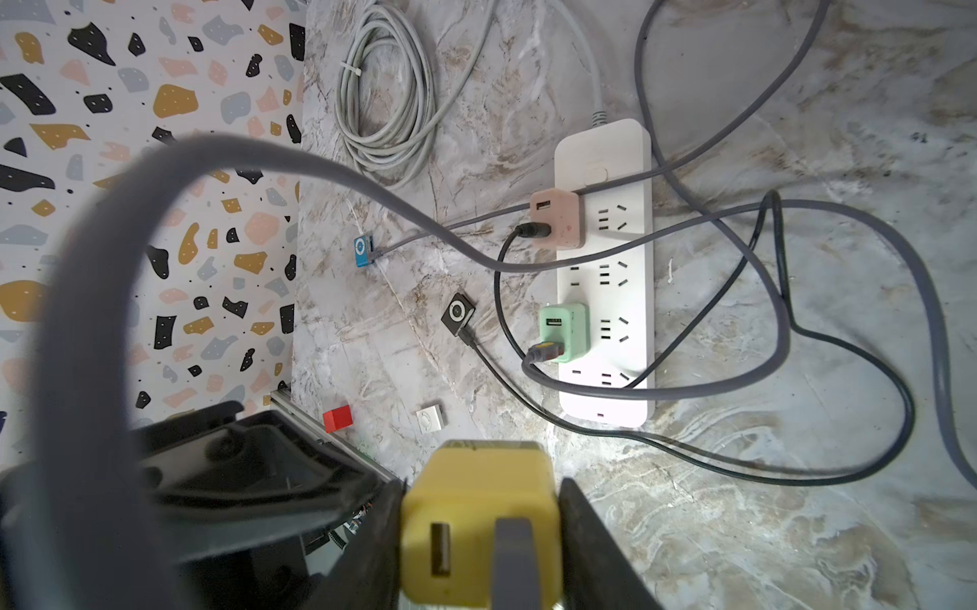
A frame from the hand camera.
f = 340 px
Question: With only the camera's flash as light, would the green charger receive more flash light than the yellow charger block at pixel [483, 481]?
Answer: no

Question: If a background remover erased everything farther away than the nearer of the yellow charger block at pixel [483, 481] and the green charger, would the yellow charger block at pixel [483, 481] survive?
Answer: yes

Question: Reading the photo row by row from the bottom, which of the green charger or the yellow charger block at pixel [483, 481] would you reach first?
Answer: the yellow charger block

